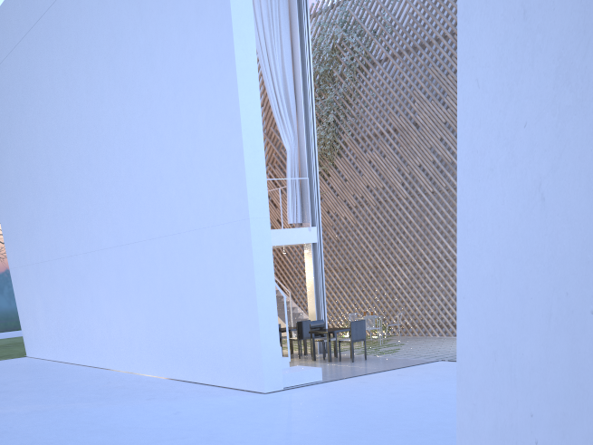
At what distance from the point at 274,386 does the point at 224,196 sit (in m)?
1.59

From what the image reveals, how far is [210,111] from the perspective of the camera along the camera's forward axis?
6945mm

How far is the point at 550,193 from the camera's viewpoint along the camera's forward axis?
1.71m

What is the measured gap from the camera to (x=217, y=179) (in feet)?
22.7

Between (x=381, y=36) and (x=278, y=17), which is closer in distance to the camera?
(x=278, y=17)

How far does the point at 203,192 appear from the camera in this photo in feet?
23.4

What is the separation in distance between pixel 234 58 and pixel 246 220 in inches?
43.5

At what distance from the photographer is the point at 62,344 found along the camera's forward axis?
36.2 ft

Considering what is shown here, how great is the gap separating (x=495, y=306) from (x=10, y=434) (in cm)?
473

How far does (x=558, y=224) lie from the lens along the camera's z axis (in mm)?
1688

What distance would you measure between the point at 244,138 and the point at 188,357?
2.21 metres

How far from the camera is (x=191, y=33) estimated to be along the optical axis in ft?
23.4

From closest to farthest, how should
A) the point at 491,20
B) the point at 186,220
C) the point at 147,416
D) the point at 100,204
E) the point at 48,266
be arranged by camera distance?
1. the point at 491,20
2. the point at 147,416
3. the point at 186,220
4. the point at 100,204
5. the point at 48,266

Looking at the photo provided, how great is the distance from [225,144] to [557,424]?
210 inches

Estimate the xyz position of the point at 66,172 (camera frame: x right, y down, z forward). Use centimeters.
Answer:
(-276, -56, 995)

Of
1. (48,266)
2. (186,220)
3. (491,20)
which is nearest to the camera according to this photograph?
(491,20)

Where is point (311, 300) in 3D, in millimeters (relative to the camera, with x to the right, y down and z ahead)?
(189, 837, 9179)

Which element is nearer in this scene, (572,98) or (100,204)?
(572,98)

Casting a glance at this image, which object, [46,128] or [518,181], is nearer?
[518,181]

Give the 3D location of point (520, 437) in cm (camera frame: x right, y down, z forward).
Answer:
(53, 46, 173)

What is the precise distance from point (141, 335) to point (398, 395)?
3.73 metres

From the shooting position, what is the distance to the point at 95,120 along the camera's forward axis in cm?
901

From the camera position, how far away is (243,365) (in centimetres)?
673
